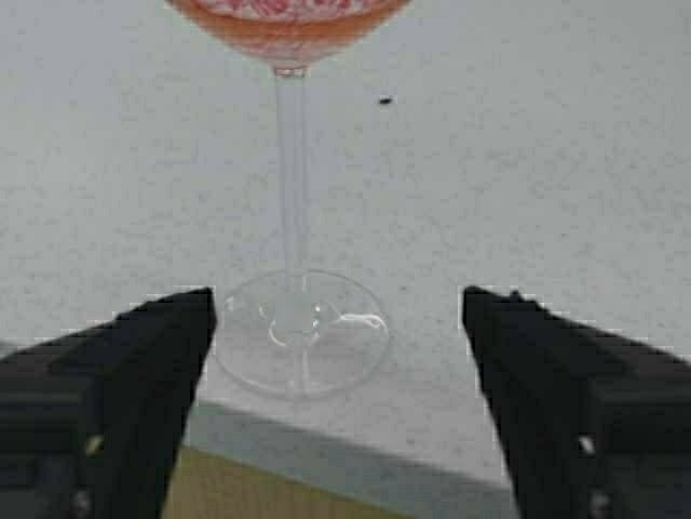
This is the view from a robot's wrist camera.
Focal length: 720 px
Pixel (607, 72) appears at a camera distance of 422 millimeters.
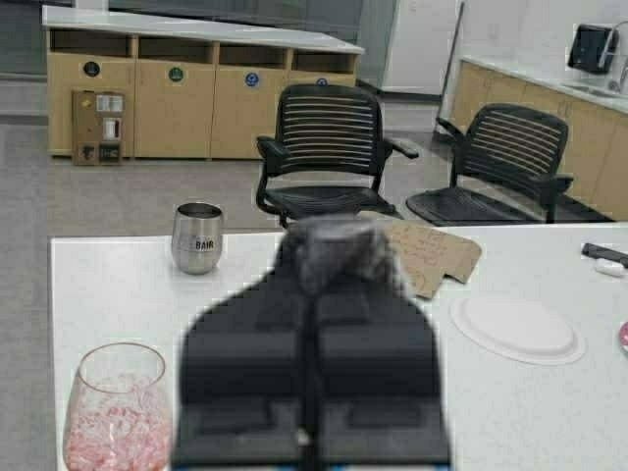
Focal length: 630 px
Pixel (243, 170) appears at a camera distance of 3844 millimeters.
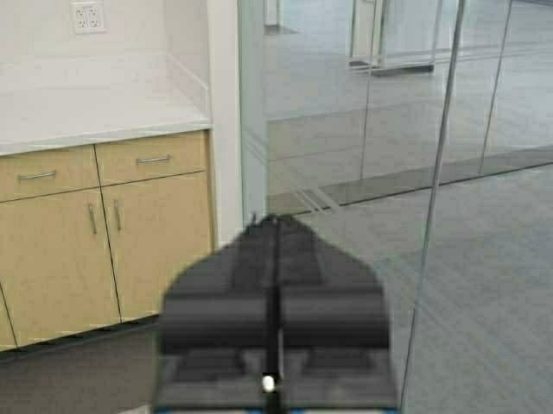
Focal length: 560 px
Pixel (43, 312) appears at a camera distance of 1733 millimeters.
